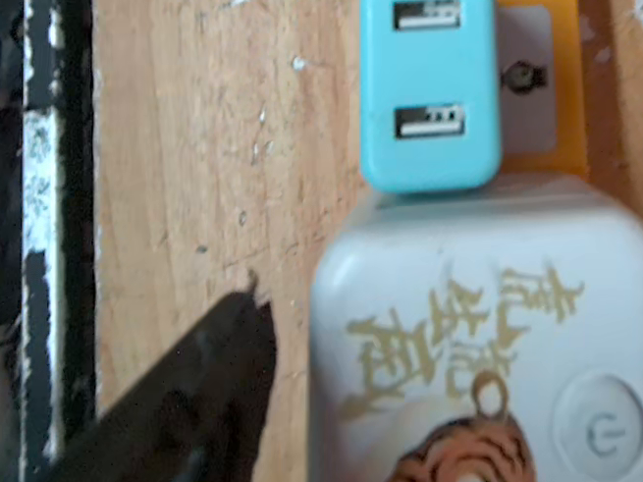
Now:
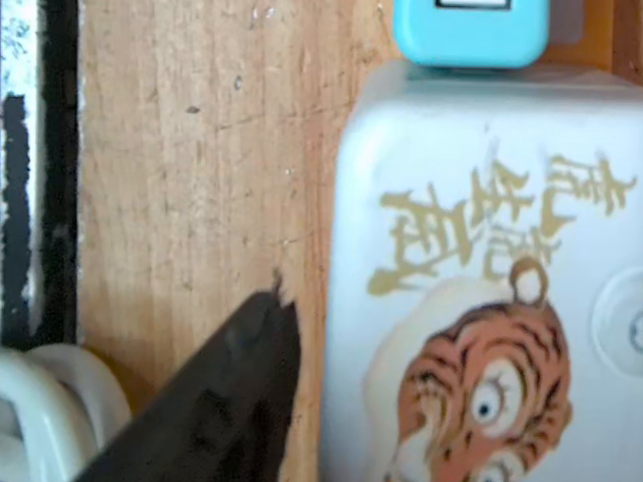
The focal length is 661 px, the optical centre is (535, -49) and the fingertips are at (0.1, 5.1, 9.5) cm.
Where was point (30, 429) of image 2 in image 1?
out of view
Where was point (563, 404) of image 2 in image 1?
out of view
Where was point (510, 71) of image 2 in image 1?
[471, 190]
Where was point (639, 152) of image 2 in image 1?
[585, 258]
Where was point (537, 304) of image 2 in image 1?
[499, 416]
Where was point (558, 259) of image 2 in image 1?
[515, 370]
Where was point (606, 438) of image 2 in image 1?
out of view
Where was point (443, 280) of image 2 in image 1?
[409, 400]
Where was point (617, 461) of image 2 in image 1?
out of view
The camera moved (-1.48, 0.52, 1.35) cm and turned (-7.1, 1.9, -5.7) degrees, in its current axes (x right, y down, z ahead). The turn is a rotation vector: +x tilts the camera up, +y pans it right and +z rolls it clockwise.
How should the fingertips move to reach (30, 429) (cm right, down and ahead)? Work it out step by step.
Same point in image 1: out of view, so can't triangulate
Depth ~ 14.6 cm
Right of the camera ~ -11.2 cm
Down from the camera ~ 9.9 cm
Offset = (right, down, depth) - fingertips = (-11.2, 9.9, 14.6) - (0.1, 5.1, 9.5) = (-11.3, 4.8, 5.1) cm
Between the fingers? no
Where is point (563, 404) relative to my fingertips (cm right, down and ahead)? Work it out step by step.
Same point in image 1: out of view, so can't triangulate
Depth ~ 8.7 cm
Right of the camera ~ 0.4 cm
Down from the camera ~ 5.6 cm
Offset = (right, down, depth) - fingertips = (0.4, 5.6, 8.7) - (0.1, 5.1, 9.5) = (0.3, 0.5, -0.8) cm
Between the fingers? yes
